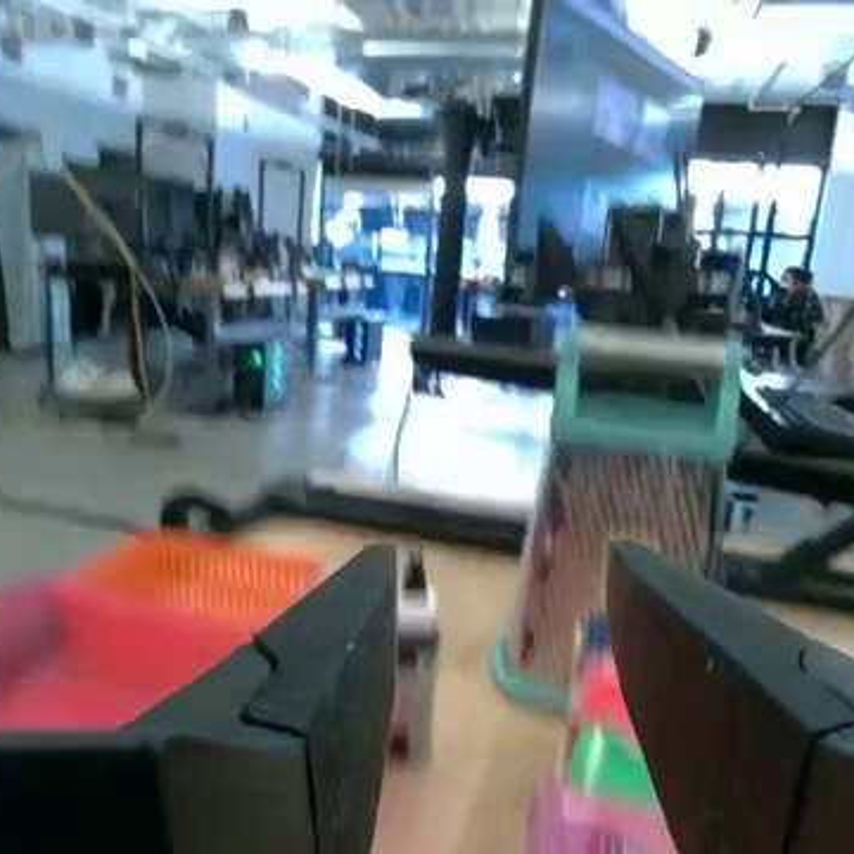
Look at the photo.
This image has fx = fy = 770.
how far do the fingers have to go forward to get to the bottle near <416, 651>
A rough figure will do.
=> 26cm
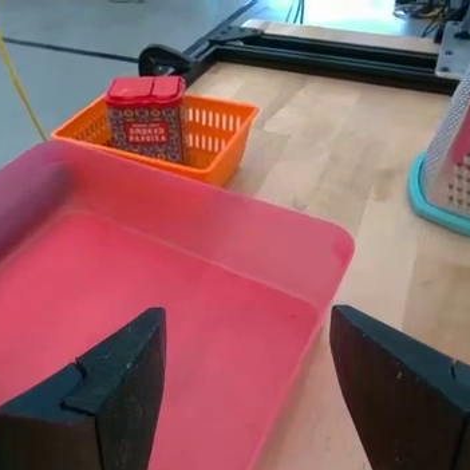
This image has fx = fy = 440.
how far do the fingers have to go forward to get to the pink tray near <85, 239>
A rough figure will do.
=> 24cm
